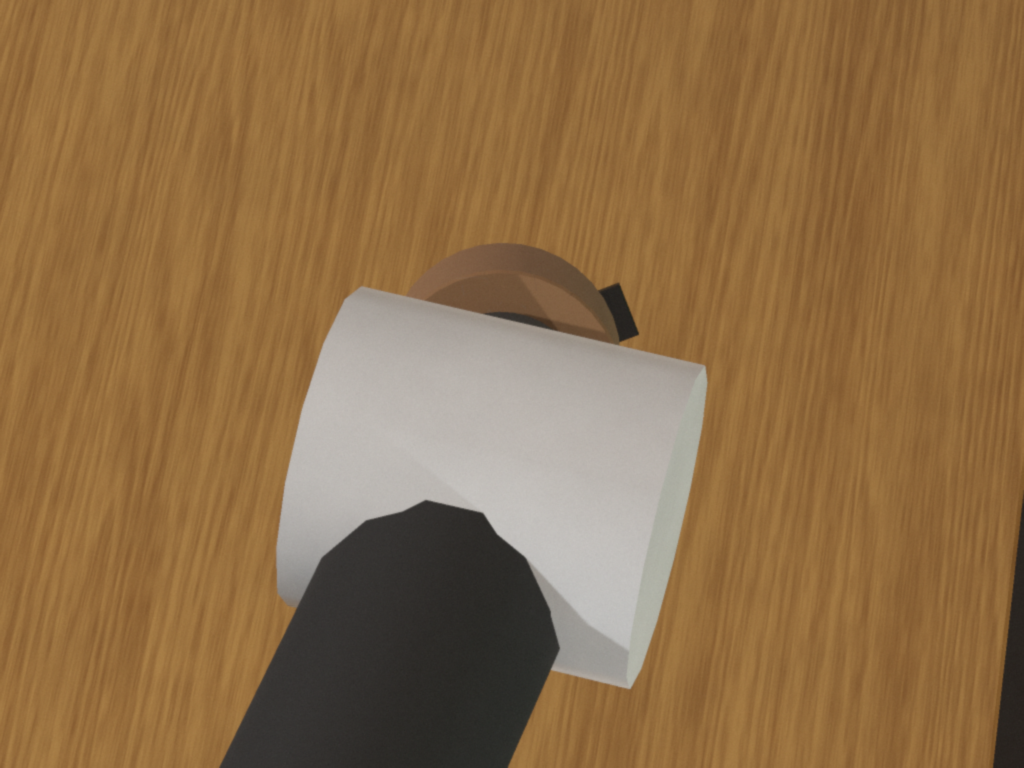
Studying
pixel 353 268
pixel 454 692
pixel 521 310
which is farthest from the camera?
pixel 353 268

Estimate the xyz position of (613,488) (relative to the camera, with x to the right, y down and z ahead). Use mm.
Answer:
(28, 29, 1024)

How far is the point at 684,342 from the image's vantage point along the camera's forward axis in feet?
5.654

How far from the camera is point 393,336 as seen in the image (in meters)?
1.051

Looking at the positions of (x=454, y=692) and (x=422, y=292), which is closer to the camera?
(x=454, y=692)

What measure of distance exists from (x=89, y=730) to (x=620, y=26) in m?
0.436

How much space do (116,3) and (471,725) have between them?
87.3 cm

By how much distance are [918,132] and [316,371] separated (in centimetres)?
78.0

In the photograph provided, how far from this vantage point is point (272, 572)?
167.6 cm

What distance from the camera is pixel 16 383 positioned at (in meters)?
1.721

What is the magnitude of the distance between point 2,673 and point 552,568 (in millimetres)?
676

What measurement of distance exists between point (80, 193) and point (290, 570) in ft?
2.434

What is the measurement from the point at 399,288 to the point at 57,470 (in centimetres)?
18.2

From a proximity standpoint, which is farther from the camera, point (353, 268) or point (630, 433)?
point (353, 268)

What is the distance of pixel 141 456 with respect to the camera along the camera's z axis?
1703 mm

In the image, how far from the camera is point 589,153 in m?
1.770

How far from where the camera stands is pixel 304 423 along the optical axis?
40.80 inches

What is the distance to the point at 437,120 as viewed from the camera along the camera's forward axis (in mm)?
1780

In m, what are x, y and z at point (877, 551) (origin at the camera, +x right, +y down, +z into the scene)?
(0.165, 0.076, 1.674)

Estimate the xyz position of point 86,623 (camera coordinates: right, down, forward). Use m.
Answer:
(-0.192, 0.108, 1.666)

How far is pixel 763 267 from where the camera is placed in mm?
1740

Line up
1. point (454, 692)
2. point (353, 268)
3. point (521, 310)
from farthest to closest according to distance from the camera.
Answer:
1. point (353, 268)
2. point (521, 310)
3. point (454, 692)

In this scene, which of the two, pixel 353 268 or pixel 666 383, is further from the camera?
pixel 353 268
